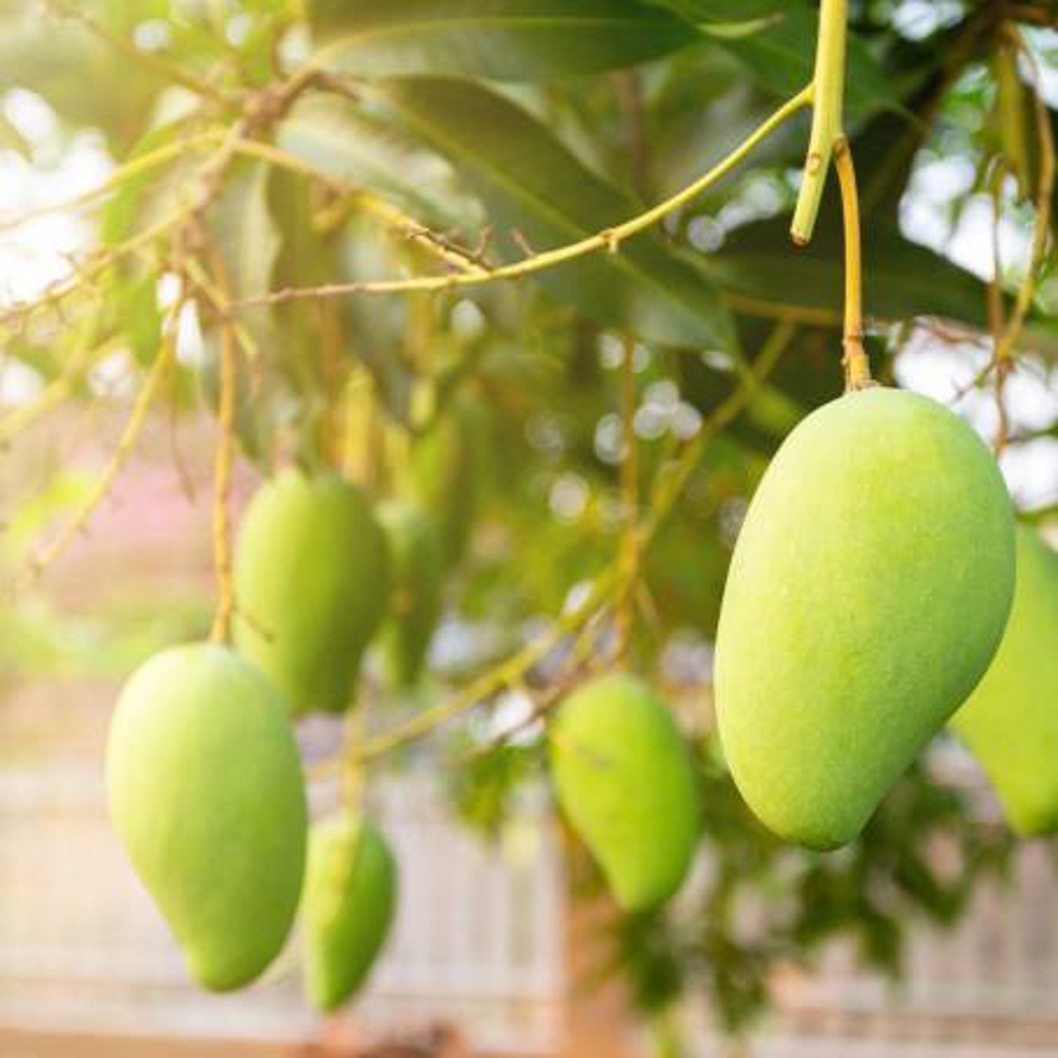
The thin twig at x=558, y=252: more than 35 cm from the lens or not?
yes
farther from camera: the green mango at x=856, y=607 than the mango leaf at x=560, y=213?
no
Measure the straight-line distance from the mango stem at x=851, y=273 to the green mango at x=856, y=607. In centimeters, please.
It comes to 8.8 cm.
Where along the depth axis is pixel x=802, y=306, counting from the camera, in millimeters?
About 1076 mm.
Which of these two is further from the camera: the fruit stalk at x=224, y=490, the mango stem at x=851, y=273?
The fruit stalk.
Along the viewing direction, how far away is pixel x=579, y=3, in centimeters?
Around 94.6 cm.
